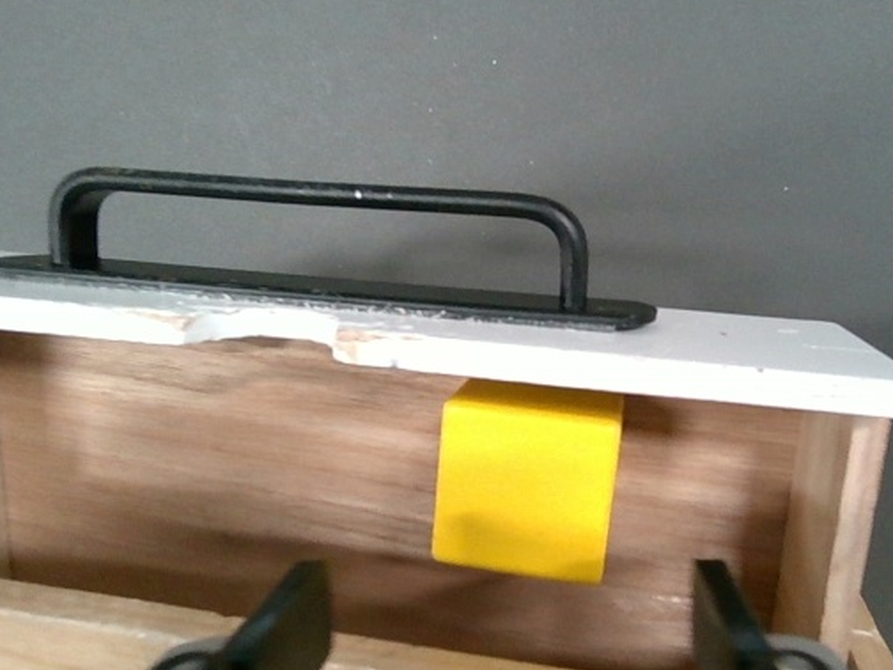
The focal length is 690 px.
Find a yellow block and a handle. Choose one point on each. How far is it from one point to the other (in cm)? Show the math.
Yellow block: pixel (530, 452), depth ≈ 18.3 cm
Handle: pixel (78, 199), depth ≈ 19.8 cm
Gap in the image plane ≈ 15.0 cm
Depth gap = 19.8 - 18.3 = 1.5 cm
Total distance = sqrt(gap in the image plane^2 + depth gap^2) = sqrt(15.0^2 + 1.5^2) = 15.1 cm
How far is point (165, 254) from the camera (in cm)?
36.5
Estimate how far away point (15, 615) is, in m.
0.185
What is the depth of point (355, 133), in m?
0.340
